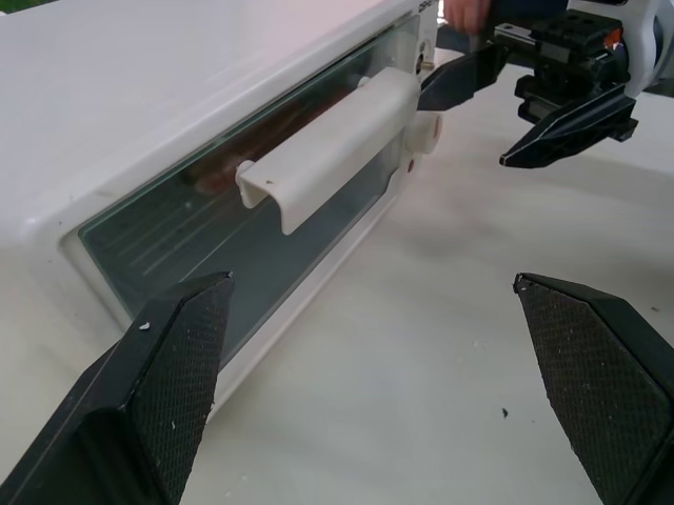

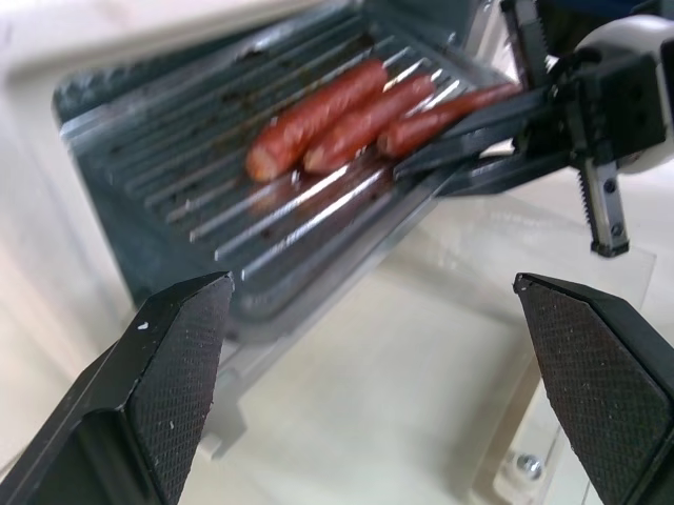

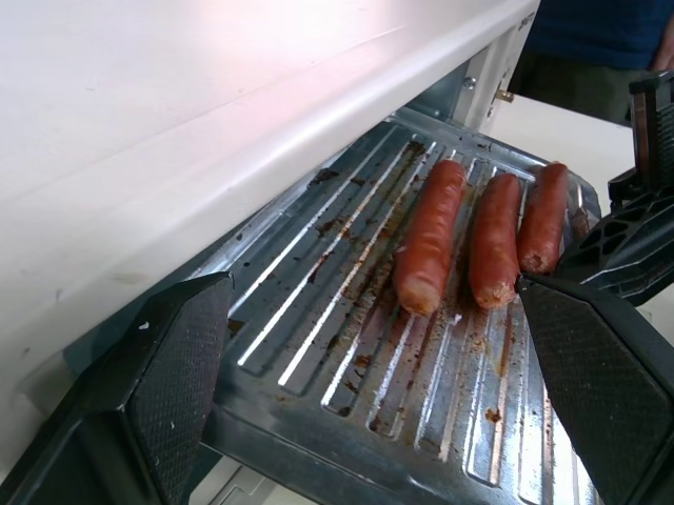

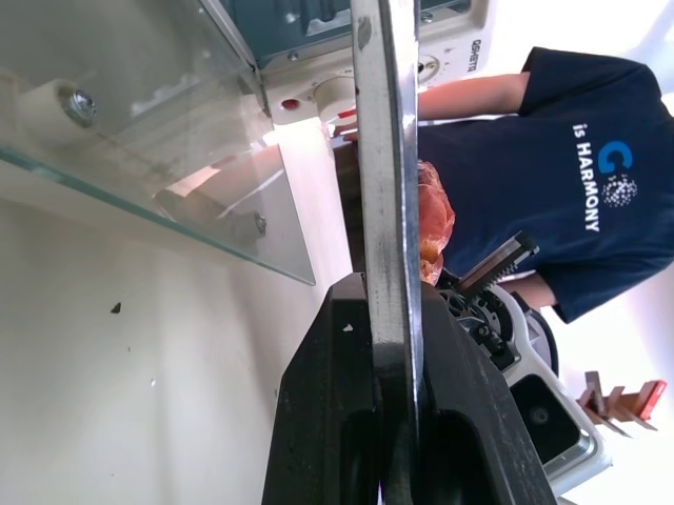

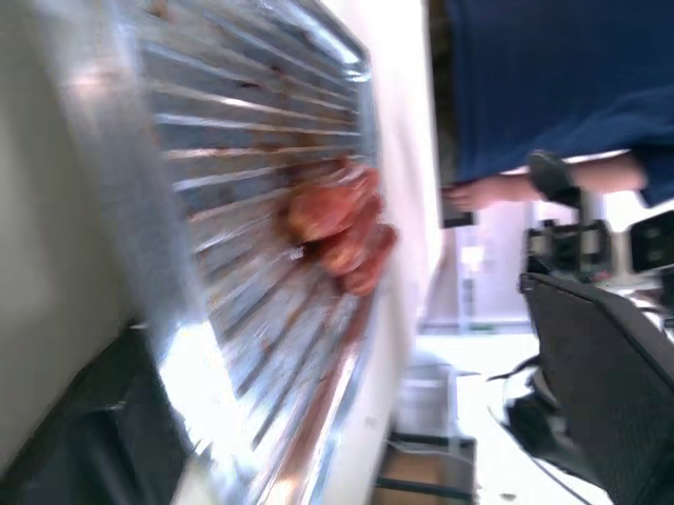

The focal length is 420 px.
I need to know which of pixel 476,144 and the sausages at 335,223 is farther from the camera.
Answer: pixel 476,144
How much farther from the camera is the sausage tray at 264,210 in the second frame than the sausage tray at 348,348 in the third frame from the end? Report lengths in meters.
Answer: 0.029 m
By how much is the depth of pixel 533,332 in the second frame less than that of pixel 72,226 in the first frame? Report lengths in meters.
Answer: 0.034 m
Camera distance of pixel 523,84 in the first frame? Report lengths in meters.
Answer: 0.255 m
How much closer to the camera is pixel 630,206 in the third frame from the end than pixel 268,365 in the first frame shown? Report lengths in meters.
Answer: 0.112 m
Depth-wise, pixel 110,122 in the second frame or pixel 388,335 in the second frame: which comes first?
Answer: pixel 110,122 in the second frame
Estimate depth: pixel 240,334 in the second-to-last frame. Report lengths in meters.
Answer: 0.257 m
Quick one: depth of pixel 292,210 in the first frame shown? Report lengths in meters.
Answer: 0.175 m
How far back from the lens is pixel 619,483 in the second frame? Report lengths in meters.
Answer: 0.065 m
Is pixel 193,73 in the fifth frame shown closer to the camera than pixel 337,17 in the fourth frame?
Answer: yep
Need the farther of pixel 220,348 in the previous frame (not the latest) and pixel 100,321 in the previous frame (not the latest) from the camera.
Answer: pixel 220,348 in the previous frame (not the latest)
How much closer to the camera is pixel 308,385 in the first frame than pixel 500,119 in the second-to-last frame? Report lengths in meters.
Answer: 0.601 m
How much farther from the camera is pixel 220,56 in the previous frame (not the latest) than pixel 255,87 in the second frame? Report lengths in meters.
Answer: 0.038 m
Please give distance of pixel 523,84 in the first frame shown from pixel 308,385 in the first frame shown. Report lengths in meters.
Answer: 0.237 m
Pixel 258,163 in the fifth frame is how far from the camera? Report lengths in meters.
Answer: 0.137 m
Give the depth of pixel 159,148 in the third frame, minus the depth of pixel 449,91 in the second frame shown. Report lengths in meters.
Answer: -0.140 m
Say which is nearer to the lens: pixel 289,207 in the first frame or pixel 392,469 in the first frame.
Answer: pixel 289,207 in the first frame
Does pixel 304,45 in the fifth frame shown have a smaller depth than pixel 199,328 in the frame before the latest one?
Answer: yep
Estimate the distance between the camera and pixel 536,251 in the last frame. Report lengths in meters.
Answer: 0.327 m
